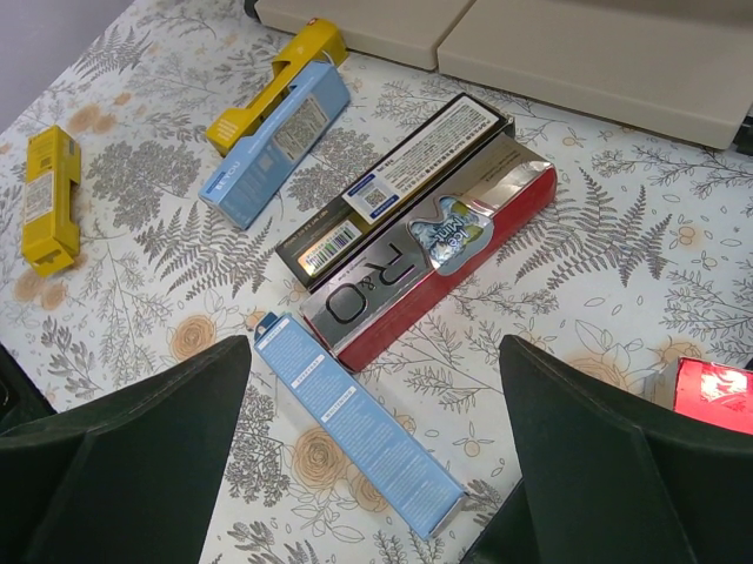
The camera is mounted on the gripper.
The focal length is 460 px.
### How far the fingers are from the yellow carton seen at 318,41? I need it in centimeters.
Around 37.4 cm, I'd say.

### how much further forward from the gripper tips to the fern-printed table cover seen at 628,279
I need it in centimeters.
Approximately 11.2 cm.

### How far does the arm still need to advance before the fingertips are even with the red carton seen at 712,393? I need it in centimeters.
1.9 cm in the pointing direction.

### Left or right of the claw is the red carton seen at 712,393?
Right, no doubt.

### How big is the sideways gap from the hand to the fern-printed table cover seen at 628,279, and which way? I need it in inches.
Approximately 6.4 in right.

